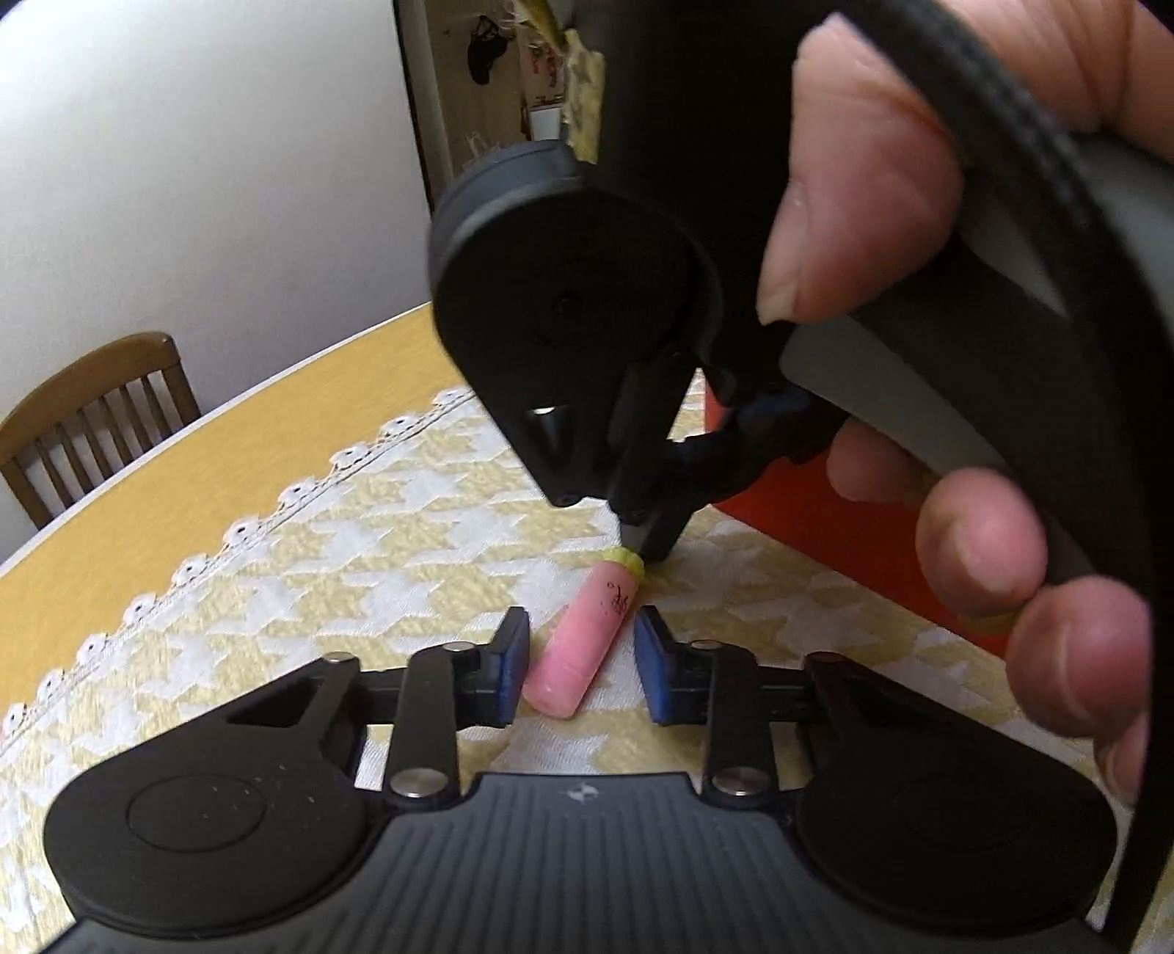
**With the yellow woven cloth at column 425, row 531 as the reference, is the pink tube at column 556, row 687 down or up on screen?**
Down.

**compared to the pink tube at column 556, row 687, is the yellow woven cloth at column 425, row 531 closer to or farther from the camera?**
Farther.

